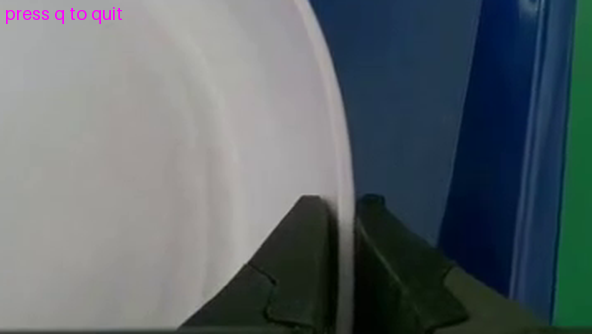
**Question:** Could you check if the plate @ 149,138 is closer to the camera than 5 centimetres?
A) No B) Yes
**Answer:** A)

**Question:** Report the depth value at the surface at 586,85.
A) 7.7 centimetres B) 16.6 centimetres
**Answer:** B)

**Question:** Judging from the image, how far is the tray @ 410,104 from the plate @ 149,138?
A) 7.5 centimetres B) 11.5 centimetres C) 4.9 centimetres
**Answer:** A)

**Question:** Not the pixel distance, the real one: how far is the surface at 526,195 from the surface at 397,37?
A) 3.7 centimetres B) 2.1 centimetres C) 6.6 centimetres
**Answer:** C)

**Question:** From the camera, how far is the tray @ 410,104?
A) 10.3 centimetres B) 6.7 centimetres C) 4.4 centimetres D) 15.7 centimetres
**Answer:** D)

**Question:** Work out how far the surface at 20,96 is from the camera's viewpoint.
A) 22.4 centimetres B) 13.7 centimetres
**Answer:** B)

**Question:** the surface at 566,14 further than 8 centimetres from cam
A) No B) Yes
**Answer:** B)

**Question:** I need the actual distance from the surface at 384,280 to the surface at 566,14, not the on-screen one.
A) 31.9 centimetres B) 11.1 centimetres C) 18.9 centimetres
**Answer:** B)

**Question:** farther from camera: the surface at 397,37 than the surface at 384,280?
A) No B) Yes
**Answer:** B)

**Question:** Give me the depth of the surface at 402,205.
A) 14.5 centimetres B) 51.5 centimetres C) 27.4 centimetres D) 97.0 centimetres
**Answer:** A)

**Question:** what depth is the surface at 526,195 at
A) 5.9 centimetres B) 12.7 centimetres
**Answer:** B)

